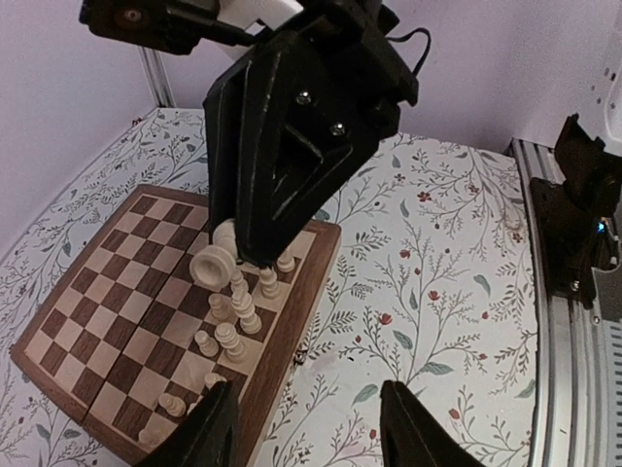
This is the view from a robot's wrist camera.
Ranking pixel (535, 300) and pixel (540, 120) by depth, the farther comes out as pixel (540, 120).
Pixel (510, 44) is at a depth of fifteen inches.
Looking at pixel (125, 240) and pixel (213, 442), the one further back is pixel (125, 240).
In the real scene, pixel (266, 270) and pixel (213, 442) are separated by eight inches, point to point.
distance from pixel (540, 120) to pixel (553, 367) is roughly sixteen inches
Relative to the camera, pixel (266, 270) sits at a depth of eleven inches.
